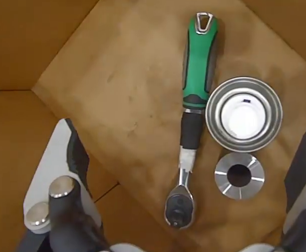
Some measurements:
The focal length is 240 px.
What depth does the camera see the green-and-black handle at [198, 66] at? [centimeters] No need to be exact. 21 cm or so.
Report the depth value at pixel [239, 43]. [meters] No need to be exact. Somewhere near 0.22 m.
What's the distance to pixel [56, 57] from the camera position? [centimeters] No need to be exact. Looks like 29 cm.
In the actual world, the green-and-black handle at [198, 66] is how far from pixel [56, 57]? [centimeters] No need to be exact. 17 cm
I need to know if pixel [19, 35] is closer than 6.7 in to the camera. Nope.
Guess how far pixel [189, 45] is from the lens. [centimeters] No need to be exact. That's 21 cm.
